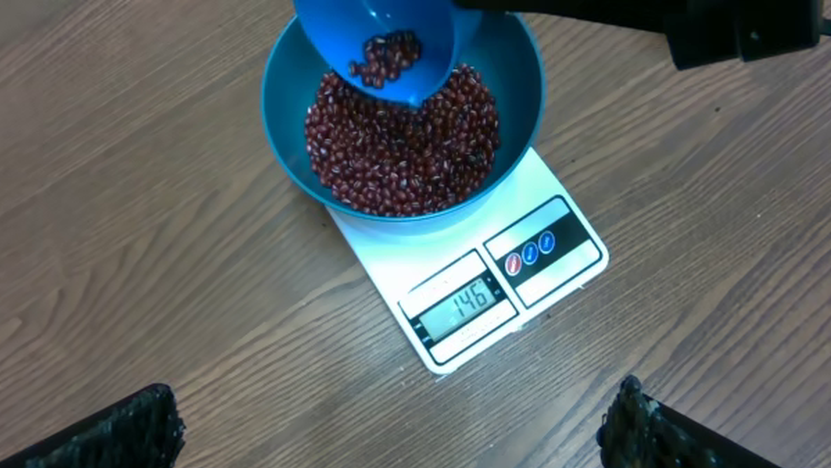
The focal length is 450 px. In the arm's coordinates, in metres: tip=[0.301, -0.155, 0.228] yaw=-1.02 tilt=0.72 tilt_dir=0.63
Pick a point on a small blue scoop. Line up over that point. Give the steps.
Small blue scoop: at (340, 22)
Going straight down, the gripper lands at: (421, 384)
Offset right in the picture: about -0.039 m
Offset up in the picture: about 0.189 m
Picture right, in the arm's axes = (cos(yaw), sin(yaw)) = (cos(-1.02), sin(-1.02)) = (0.523, -0.852)
Picture up, in the arm's axes = (-sin(yaw), cos(yaw)) = (0.852, 0.523)
Move = offset right * picture right + offset up * picture up = -0.039 * (0.523, -0.852) + 0.189 * (0.852, 0.523) = (0.141, 0.132) m
Goal = tip + move = (0.301, -0.155) + (0.141, 0.132) = (0.442, -0.023) m
Length of the move = sqrt(0.141^2 + 0.132^2) = 0.193 m
Already lined up (within 0.02 m)? 0.193 >= 0.02, so no
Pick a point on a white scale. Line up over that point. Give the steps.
White scale: at (470, 270)
Going straight down, the gripper lands at: (421, 384)
Offset right in the picture: about 0.036 m
Offset up in the picture: about 0.079 m
Picture right, in the arm's axes = (cos(yaw), sin(yaw)) = (cos(-1.02), sin(-1.02)) = (0.523, -0.852)
Picture up, in the arm's axes = (-sin(yaw), cos(yaw)) = (0.852, 0.523)
Move = offset right * picture right + offset up * picture up = 0.036 * (0.523, -0.852) + 0.079 * (0.852, 0.523) = (0.086, 0.011) m
Goal = tip + move = (0.301, -0.155) + (0.086, 0.011) = (0.387, -0.144) m
Length of the move = sqrt(0.086^2 + 0.011^2) = 0.087 m
Already lined up (within 0.02 m)? 0.087 >= 0.02, so no
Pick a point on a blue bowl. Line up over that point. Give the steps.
Blue bowl: at (501, 53)
Going straight down, the gripper lands at: (421, 384)
Offset right in the picture: about 0.056 m
Offset up in the picture: about 0.212 m
Picture right, in the arm's axes = (cos(yaw), sin(yaw)) = (cos(-1.02), sin(-1.02)) = (0.523, -0.852)
Picture up, in the arm's axes = (-sin(yaw), cos(yaw)) = (0.852, 0.523)
Move = offset right * picture right + offset up * picture up = 0.056 * (0.523, -0.852) + 0.212 * (0.852, 0.523) = (0.210, 0.063) m
Goal = tip + move = (0.301, -0.155) + (0.210, 0.063) = (0.511, -0.092) m
Length of the move = sqrt(0.210^2 + 0.063^2) = 0.219 m
Already lined up (within 0.02 m)? 0.219 >= 0.02, so no
